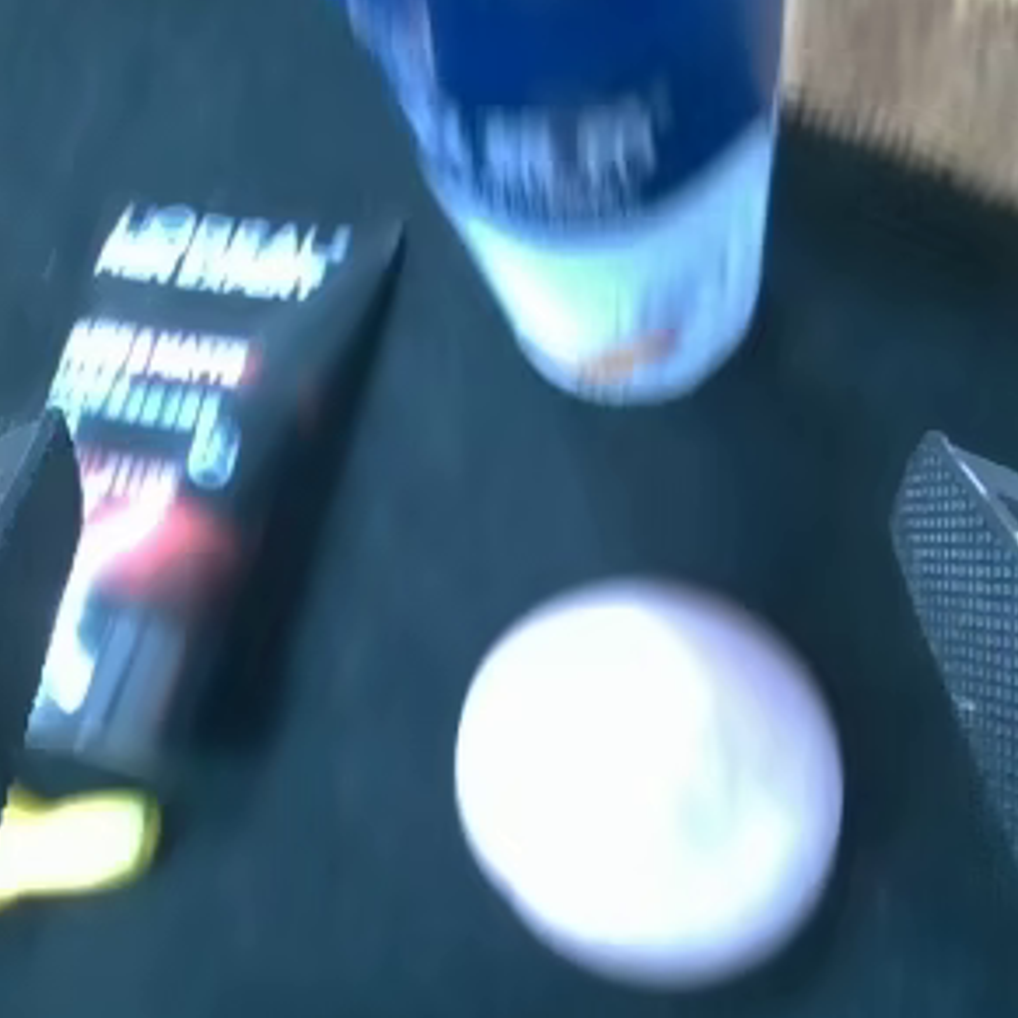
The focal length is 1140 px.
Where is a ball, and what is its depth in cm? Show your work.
Location: (648, 781)
Edge pixels: (648, 582), (648, 984)
Span in pixels = 984 - 582 = 402 px
Physical span: about 6.9 cm
Distance = focal length * physical span / span in pixels = 1140 * 6.9 / 402 = 19.6 cm
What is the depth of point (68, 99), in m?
0.28
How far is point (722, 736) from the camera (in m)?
0.19
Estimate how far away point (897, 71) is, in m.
0.20
